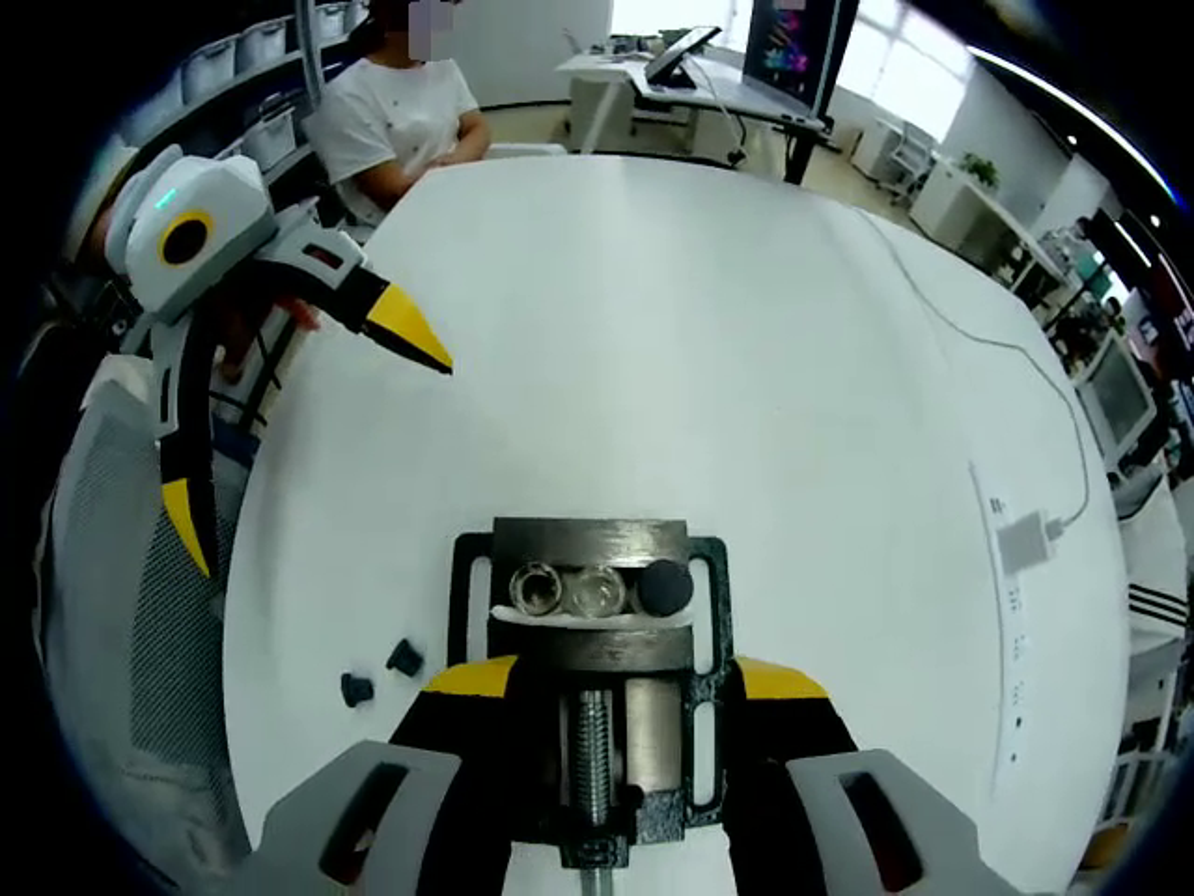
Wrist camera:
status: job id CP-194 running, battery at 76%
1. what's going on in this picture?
a wide-angle view of a white table in an office or lab, with a metal vise holding small glass containers, robot grippers with yellow tips, and a person in a white shirt sitting nearby.
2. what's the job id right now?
it's CP-194
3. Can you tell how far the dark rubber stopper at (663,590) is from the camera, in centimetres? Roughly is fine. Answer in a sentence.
That's 13 cm.
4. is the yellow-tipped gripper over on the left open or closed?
it's open, with its two fingers spread wide apart.
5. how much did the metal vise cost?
can't tell from a photo
